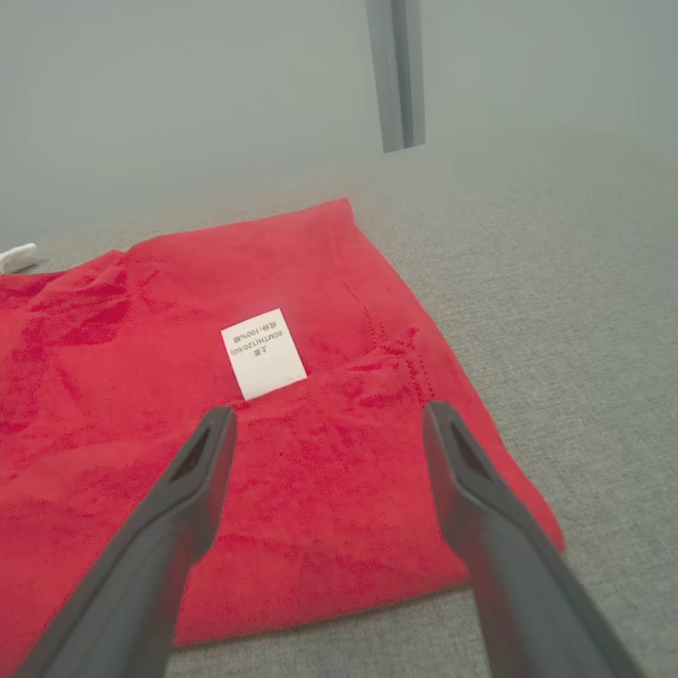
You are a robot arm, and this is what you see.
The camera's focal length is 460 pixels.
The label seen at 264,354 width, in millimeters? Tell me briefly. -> A grasp on the label seen at 264,354 requires a jaw opening of about 24 millimeters.
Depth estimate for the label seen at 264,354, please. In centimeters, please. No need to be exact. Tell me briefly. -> The estimated depth of the label seen at 264,354 from the camera is 17 centimeters.
